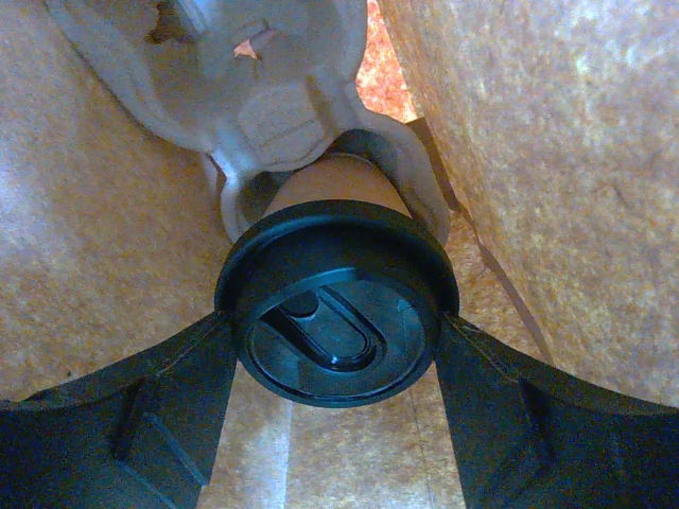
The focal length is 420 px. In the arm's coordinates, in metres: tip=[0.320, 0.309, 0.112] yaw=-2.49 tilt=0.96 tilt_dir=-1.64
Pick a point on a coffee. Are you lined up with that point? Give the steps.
Coffee: at (336, 287)
Going straight down, the gripper lands at: (329, 305)
Offset right in the image ≈ -0.008 m
Offset up in the image ≈ 0.011 m
Image right, in the arm's axes = (cos(yaw), sin(yaw)) = (cos(-2.49), sin(-2.49)) = (-0.795, -0.606)
Image up, in the arm's axes = (-sin(yaw), cos(yaw)) = (0.606, -0.795)
Move = offset right × image right + offset up × image up = -0.008 × (-0.795, -0.606) + 0.011 × (0.606, -0.795) = (0.013, -0.004) m
Goal = tip + move = (0.320, 0.309) + (0.013, -0.004) = (0.333, 0.305) m
Distance to move = √(0.013² + (-0.004)²) = 0.014 m
Lined up (within 0.02 m)? 0.014 < 0.02, so yes
